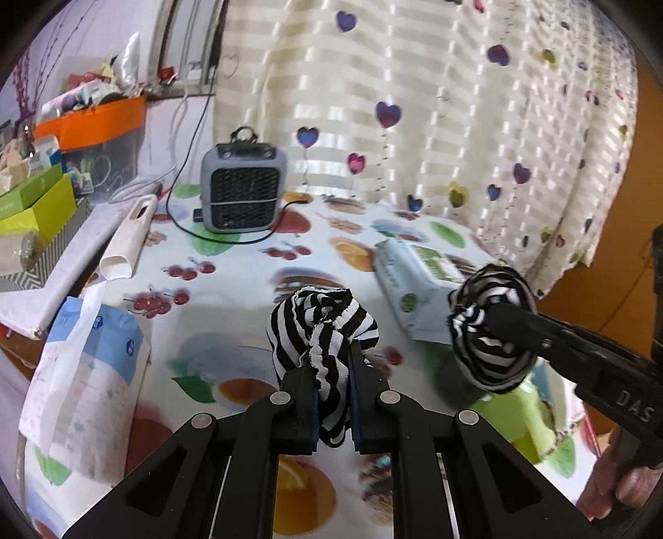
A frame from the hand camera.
Question: how far away is the spot at pixel [349, 398] from the black-and-white striped sock @ [325, 328]
A rough figure will do. Don't use digits.
Answer: three centimetres

Question: What's the z-distance of the black-and-white striped sock @ [325, 328] from the camera? A rough figure will do. Don't use digits.
Answer: eleven centimetres

Question: Estimate how far the spot at pixel [296, 319] lies from the spot at pixel [494, 330] in the physical scene. A rough figure will do. Don't use digits.
Answer: eleven centimetres

Question: From where the camera is, is the spot at pixel [161, 408] the more distant one compared to the spot at pixel [296, 319]? (yes/no)
Answer: yes

Question: Straight-line distance, the spot at pixel [198, 353] to the spot at pixel [245, 428]? A rough figure will do. Don't use digits.
Answer: eighteen centimetres

Question: Of the spot at pixel [349, 398] and the spot at pixel [198, 353], which has the smaller depth?
Answer: the spot at pixel [349, 398]

Question: Nearer to camera: the spot at pixel [353, 98], or the spot at pixel [494, 330]?
Answer: the spot at pixel [494, 330]

